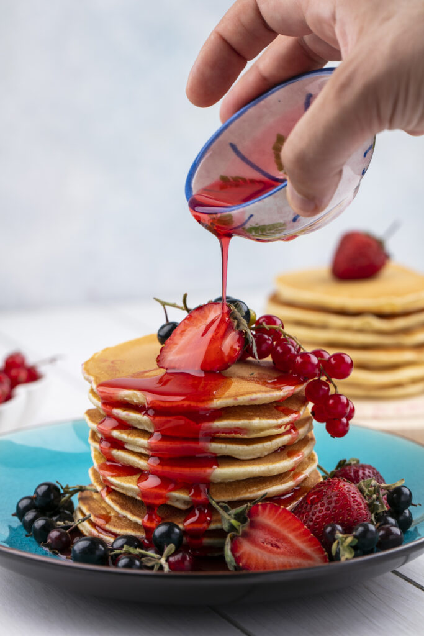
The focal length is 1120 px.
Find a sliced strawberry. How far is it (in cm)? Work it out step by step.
Location: (275, 540)
Edge pixels: (232, 538), (323, 549)
Size in the image = √((323 − 232)² + (549 − 538)²) = 92 px
Real size ≈ 3.7 cm
Depth = focal length × real size / size in the image = 1120 × 3.7 / 92 = 45.0 cm
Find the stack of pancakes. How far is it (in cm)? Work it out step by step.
Location: (196, 451)
Edge pixels: (91, 449), (313, 436)
Size in the image = √((313 − 91)² + (449 − 436)²) = 222 px
Real size ≈ 9.6 cm
Depth = focal length × real size / size in the image = 1120 × 9.6 / 222 = 48.4 cm
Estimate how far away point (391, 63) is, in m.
0.398
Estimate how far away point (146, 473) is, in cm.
48.4
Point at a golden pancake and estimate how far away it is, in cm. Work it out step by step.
Location: (135, 512)
Edge pixels: (76, 515), (320, 479)
Size in the image = √((320 − 76)² + (515 − 479)²) = 247 px
Real size ≈ 11.0 cm
Depth = focal length × real size / size in the image = 1120 × 11.0 / 247 = 49.9 cm
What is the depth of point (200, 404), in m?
0.466
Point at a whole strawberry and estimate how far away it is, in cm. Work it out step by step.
Location: (333, 507)
Edge pixels: (293, 512), (365, 501)
Size in the image = √((365 − 293)² + (512 − 501)²) = 73 px
Real size ≈ 3.1 cm
Depth = focal length × real size / size in the image = 1120 × 3.1 / 73 = 47.6 cm
